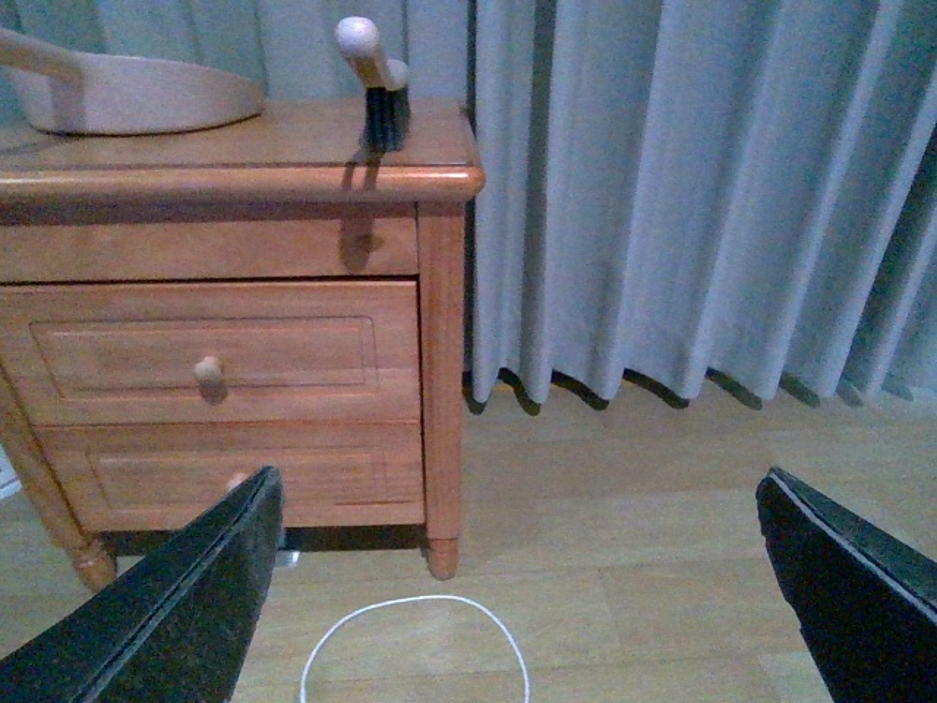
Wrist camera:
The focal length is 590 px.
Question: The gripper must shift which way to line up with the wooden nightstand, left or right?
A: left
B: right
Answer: A

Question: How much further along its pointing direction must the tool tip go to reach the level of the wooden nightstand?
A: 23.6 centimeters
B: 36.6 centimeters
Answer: B

